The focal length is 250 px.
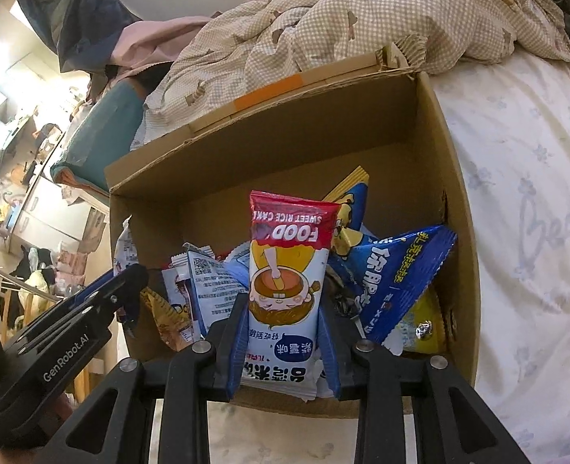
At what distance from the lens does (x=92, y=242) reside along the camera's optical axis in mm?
1809

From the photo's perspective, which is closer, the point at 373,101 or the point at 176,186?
the point at 373,101

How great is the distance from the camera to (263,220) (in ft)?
0.359

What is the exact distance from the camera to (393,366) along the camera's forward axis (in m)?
0.063

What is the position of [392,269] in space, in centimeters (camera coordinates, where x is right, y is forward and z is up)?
(5.2, 11.2, -1.8)

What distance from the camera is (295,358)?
0.102 m

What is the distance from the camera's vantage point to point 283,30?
0.342 metres

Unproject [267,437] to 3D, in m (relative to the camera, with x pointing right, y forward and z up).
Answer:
(-0.016, 0.185, -0.203)

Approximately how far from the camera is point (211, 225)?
0.887 ft

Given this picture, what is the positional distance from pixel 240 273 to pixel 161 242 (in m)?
0.142

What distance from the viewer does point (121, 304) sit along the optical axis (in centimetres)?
12.9

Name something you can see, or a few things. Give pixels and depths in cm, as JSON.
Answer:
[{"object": "red-topped sweet rice cake packet", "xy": [287, 266], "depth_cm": 10.5}, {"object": "blue bag", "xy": [392, 276], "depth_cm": 11.3}]

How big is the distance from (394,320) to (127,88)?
2.964ft

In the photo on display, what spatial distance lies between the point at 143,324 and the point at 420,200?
0.934 feet

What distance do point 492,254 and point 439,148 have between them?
0.128 meters

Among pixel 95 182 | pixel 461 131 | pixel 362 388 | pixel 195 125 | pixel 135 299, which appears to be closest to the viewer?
pixel 362 388

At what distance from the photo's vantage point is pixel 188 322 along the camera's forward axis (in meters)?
0.201

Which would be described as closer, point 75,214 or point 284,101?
point 284,101
